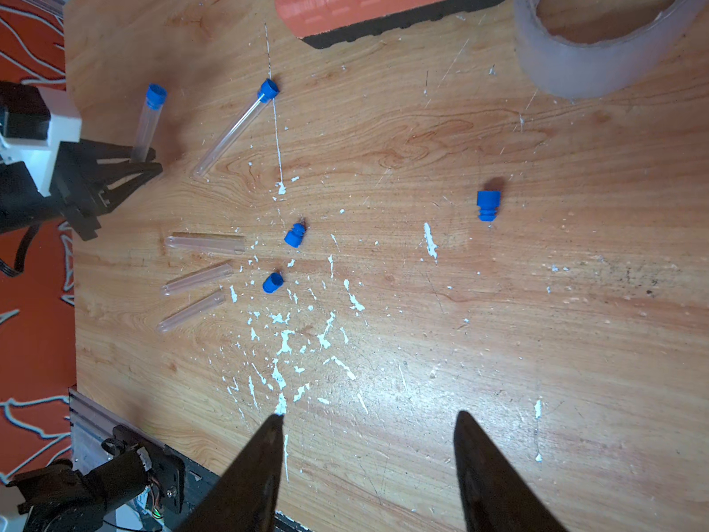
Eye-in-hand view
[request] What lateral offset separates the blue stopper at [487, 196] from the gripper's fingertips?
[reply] Right by 83 mm
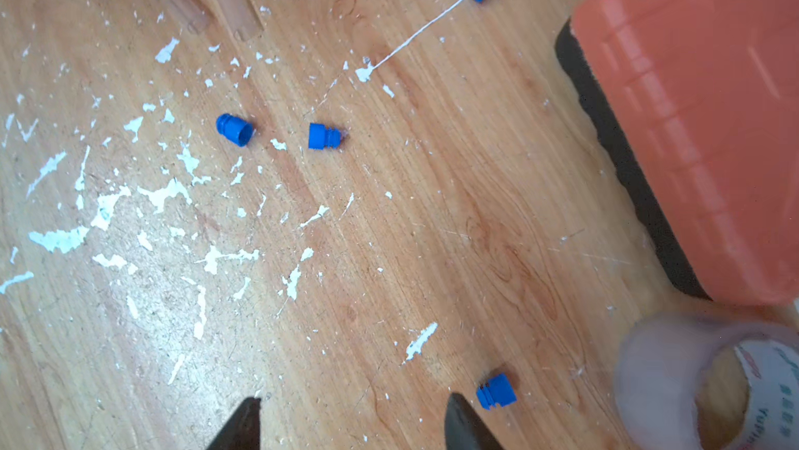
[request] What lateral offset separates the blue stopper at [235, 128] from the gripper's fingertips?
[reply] Left by 79 mm
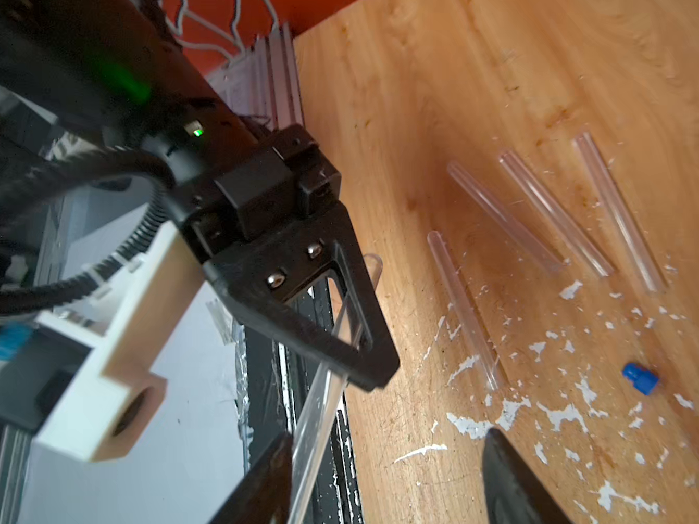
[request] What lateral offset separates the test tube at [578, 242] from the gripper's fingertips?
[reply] Right by 168 mm
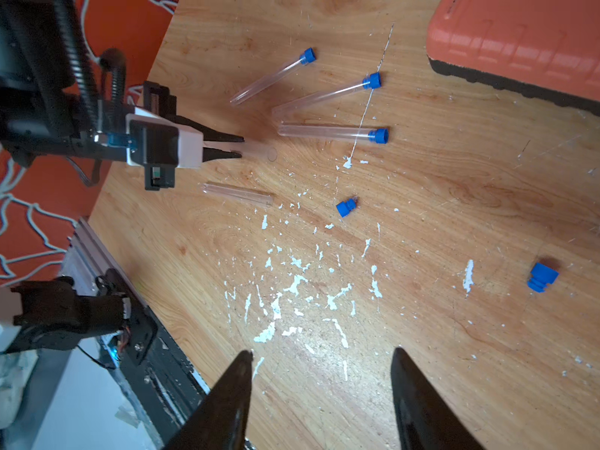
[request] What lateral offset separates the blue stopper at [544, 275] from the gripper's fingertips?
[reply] Right by 179 mm
